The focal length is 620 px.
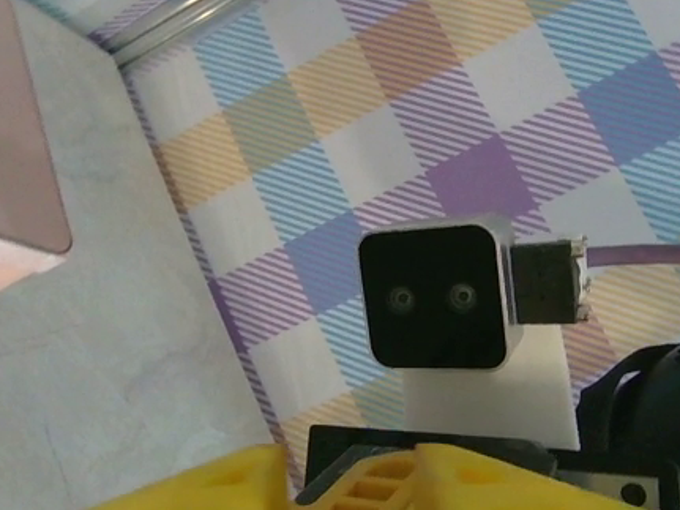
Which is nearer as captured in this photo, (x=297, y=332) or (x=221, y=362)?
(x=221, y=362)

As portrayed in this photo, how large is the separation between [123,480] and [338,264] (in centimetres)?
35.2

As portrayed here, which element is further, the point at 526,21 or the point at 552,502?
the point at 526,21

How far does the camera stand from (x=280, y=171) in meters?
0.706

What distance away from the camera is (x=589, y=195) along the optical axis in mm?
632

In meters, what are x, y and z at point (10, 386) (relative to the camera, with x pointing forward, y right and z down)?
(0.336, -0.179, 0.071)

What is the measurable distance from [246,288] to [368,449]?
545 mm

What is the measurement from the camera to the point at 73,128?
53.4 cm

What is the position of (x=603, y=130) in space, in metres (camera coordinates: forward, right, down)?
(0.632, 0.272, -0.129)

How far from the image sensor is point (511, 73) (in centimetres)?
65.5

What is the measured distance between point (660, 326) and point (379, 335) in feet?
1.731

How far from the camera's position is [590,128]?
25.00 inches

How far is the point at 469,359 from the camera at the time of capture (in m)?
0.174

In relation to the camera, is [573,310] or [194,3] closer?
[573,310]

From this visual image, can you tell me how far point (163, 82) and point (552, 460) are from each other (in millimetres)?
695

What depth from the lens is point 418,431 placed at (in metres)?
0.186

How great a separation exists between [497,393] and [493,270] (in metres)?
0.037

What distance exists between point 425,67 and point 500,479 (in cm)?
64.7

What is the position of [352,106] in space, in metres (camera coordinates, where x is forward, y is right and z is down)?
(0.692, 0.014, -0.166)

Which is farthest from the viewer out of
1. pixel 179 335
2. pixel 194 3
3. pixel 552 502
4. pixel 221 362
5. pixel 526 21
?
pixel 194 3

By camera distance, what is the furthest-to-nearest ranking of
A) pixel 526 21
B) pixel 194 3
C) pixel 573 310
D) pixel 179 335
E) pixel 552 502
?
1. pixel 194 3
2. pixel 526 21
3. pixel 179 335
4. pixel 573 310
5. pixel 552 502

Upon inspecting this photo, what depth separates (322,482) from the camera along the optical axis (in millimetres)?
145

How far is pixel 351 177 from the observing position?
2.257 feet
